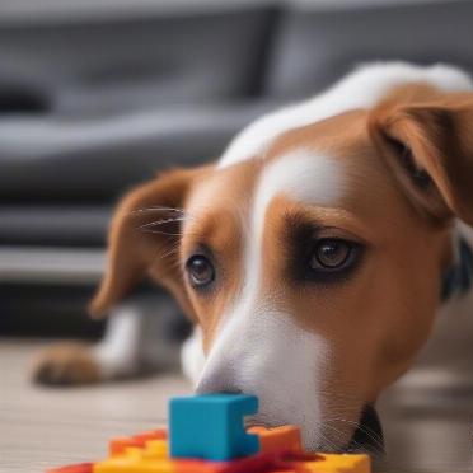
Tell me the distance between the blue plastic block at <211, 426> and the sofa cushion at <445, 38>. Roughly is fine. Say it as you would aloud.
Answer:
Six feet.
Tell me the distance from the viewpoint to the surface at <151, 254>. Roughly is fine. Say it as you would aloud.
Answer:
Five feet.
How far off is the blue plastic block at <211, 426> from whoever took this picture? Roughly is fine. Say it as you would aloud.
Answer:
Three feet.
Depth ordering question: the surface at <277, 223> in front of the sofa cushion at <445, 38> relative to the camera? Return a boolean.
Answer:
True
